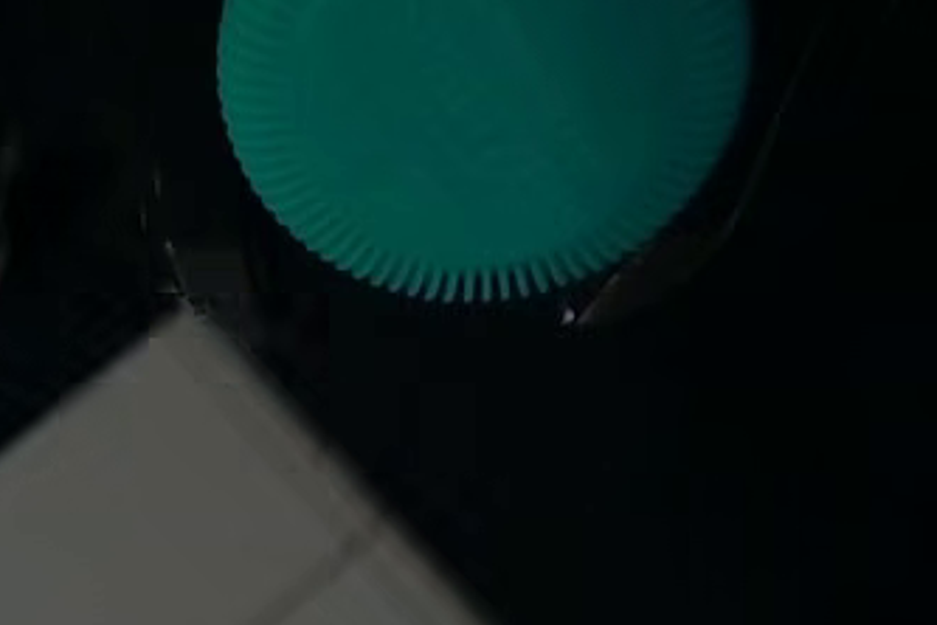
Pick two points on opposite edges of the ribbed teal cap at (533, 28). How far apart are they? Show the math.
True span ≈ 3.3 cm
Edge pixels: (220, 28), (752, 28)
Span in the image = 752 − 220 = 532 px
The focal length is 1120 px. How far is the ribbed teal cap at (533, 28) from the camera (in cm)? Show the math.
Depth = focal length × true span / span in the image = 1120 × 3.3 / 532 = 6.9 cm
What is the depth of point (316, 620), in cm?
64.6
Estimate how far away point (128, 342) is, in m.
0.72
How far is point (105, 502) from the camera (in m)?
0.69
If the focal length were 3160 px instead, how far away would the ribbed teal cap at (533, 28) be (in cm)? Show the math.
Depth = focal length × true span / span in the image = 3160 × 3.3 / 532 = 19.6 cm
